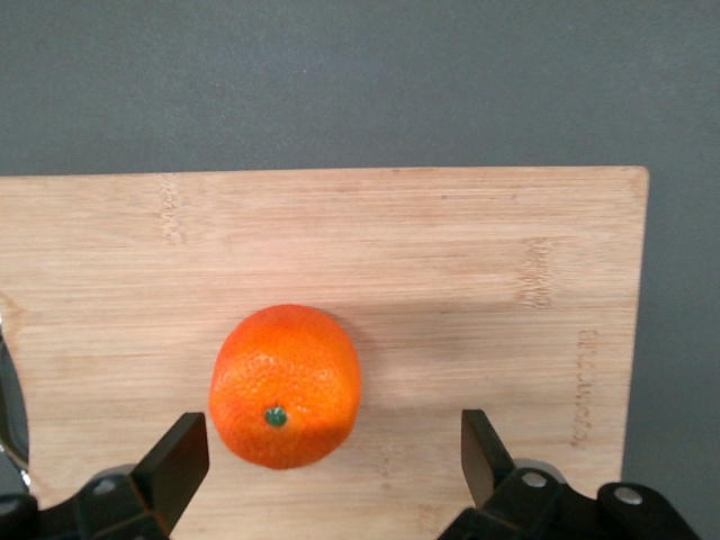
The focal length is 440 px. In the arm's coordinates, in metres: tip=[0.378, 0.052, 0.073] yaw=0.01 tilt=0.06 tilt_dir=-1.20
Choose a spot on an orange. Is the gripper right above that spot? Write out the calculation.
Orange: pixel (286, 385)
Spot straight below the gripper: (337, 420)
Offset right in the picture: about -0.020 m
Offset up in the picture: about 0.017 m
Picture right, in the arm's axes = (cos(yaw), sin(yaw)) = (cos(0.01), sin(0.01)) = (1.000, 0.010)
Picture up, in the arm's axes = (-sin(yaw), cos(yaw)) = (-0.010, 1.000)
Move = offset right * picture right + offset up * picture up = -0.020 * (1.000, 0.010) + 0.017 * (-0.010, 1.000) = (-0.020, 0.017) m
New position = tip + move = (0.378, 0.052) + (-0.020, 0.017) = (0.358, 0.069) m
Length of the move = sqrt((-0.020)^2 + 0.017^2) = 0.026 m
Lined up (within 0.02 m)? 0.026 >= 0.02, so no
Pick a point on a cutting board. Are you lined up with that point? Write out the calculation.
Cutting board: pixel (480, 286)
Spot straight below the gripper: (337, 420)
Offset right in the picture: about 0.073 m
Offset up in the picture: about 0.046 m
Picture right, in the arm's axes = (cos(yaw), sin(yaw)) = (cos(0.01), sin(0.01)) = (1.000, 0.010)
Picture up, in the arm's axes = (-sin(yaw), cos(yaw)) = (-0.010, 1.000)
Move = offset right * picture right + offset up * picture up = 0.073 * (1.000, 0.010) + 0.046 * (-0.010, 1.000) = (0.073, 0.047) m
New position = tip + move = (0.378, 0.052) + (0.073, 0.047) = (0.451, 0.099) m
Length of the move = sqrt(0.073^2 + 0.047^2) = 0.087 m
Lined up (within 0.02 m)? 0.087 >= 0.02, so no
